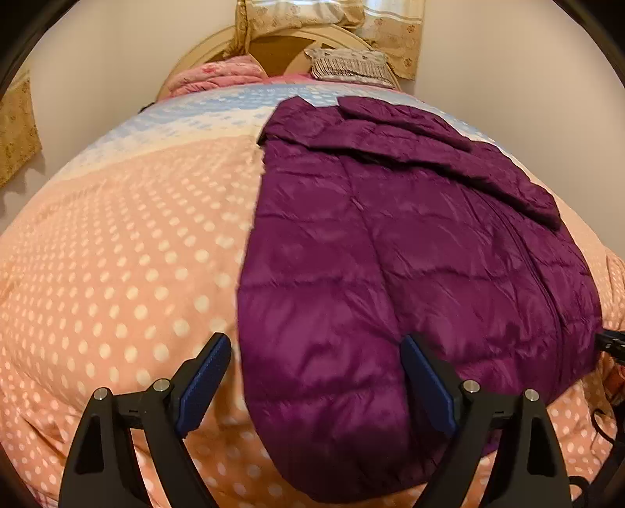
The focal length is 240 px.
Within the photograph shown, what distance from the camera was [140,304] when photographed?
132 mm

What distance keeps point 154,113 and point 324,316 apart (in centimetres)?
105.2

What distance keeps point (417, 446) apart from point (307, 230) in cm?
14.6

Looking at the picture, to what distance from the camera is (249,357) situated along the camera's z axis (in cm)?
11.0

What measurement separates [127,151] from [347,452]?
61.2 cm

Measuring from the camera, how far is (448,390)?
6.5 centimetres

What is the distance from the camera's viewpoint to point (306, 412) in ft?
0.30

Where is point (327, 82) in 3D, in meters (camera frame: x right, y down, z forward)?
(0.084, -1.100, 1.106)

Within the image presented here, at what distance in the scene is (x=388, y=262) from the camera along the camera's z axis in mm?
146

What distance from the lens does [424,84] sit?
146.6 cm

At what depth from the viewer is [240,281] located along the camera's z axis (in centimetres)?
14.0

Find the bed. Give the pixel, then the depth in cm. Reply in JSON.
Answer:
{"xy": [117, 274], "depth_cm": 14.7}

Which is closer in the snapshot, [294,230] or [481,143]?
[294,230]

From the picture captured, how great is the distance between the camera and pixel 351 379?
0.10 m

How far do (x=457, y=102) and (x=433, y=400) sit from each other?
8.246 ft

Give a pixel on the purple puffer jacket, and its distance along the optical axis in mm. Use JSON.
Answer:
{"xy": [410, 254], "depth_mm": 149}

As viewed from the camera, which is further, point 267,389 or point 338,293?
point 338,293

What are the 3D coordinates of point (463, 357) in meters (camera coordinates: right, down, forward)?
(0.079, 0.046, 0.103)

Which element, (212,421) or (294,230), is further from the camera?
(294,230)
